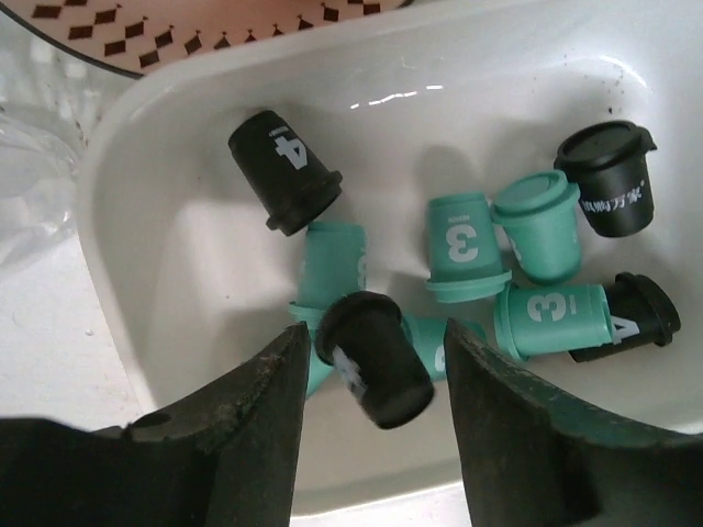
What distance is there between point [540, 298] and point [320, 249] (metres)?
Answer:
0.10
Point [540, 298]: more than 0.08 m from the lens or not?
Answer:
yes
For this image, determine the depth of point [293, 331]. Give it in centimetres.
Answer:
13
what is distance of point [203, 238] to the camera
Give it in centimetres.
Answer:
19
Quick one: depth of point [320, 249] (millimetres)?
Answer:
174
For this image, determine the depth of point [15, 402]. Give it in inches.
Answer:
8
